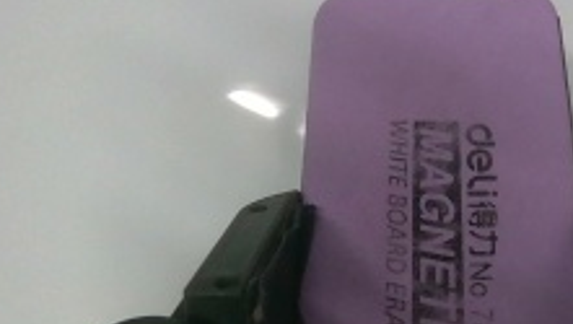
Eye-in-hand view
**Tell me which of the point at (58,219) and the point at (309,312) sits nearer to the lens. Use a full sentence.**
Of the point at (58,219) and the point at (309,312), nearest the camera position is the point at (309,312).

**Tell me the distance from the viewpoint to the point at (172,172). Use a full sentence.**
From where the picture was taken, the point at (172,172) is about 0.145 m away.

**I'm wondering how far the point at (364,89) is from the point at (286,242). Use a full sentence.**
The straight-line distance between the point at (286,242) and the point at (364,89) is 0.031 m.

**Depth to the point at (431,273), please. Use a full sentence.**
Measured from the camera, the point at (431,273) is 0.082 m away.

**Checking: how far is the point at (286,242) from my camera right now? Use a full sentence.**
The range from the camera to the point at (286,242) is 0.081 m.

**What's the distance to the point at (364,89) from the camera position? Use a full sentence.**
Along the camera's viewing axis, the point at (364,89) is 0.097 m out.

